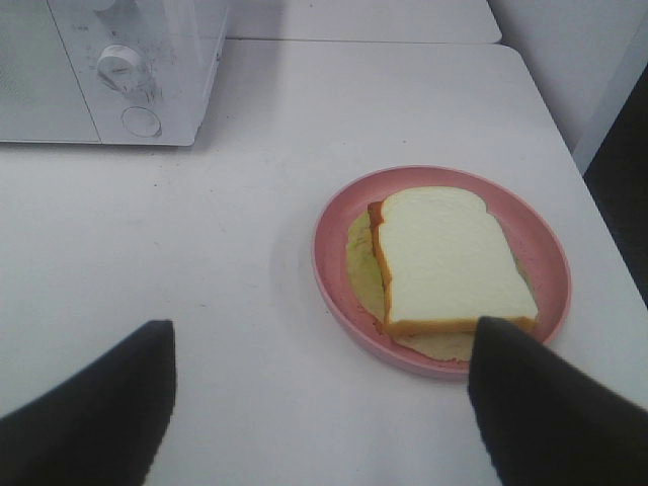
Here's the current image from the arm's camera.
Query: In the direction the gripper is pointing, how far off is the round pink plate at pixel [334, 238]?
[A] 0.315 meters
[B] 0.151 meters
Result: A
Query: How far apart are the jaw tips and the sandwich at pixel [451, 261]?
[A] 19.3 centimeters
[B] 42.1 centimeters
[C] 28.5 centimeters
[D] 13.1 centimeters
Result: C
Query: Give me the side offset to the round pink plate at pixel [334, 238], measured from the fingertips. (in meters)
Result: right by 0.016 meters
